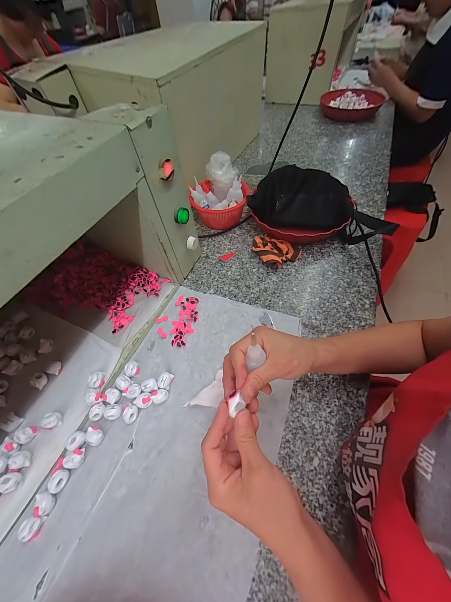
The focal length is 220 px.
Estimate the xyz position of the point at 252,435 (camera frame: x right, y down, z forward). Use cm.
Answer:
(2.6, 13.2, 21.4)

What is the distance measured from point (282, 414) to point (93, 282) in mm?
449

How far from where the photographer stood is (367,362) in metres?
0.297

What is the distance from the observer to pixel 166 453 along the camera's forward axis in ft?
1.040

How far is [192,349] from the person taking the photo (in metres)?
0.403

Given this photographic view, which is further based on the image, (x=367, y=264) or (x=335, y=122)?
(x=335, y=122)

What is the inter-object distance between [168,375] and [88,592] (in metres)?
0.249

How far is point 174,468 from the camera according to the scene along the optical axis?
1.002ft

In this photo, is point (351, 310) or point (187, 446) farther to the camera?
point (351, 310)

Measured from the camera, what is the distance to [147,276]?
0.472 m

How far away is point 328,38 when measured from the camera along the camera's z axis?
2.563 feet

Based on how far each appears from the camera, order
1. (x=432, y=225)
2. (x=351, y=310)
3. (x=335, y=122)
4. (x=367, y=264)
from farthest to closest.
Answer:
1. (x=432, y=225)
2. (x=335, y=122)
3. (x=367, y=264)
4. (x=351, y=310)

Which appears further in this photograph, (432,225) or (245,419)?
(432,225)

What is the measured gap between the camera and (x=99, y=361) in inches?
15.06

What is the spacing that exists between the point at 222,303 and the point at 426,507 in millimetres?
365

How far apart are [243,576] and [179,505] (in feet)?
0.333

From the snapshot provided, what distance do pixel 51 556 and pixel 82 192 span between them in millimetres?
438

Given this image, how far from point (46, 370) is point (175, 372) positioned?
216 mm

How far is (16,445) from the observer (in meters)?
0.313

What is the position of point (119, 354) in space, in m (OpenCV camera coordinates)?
(-0.190, 0.096, 0.390)

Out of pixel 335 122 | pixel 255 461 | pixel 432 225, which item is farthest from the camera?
pixel 432 225

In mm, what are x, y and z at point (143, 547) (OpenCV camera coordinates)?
(-101, 303, 268)

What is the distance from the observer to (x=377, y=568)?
17.7cm
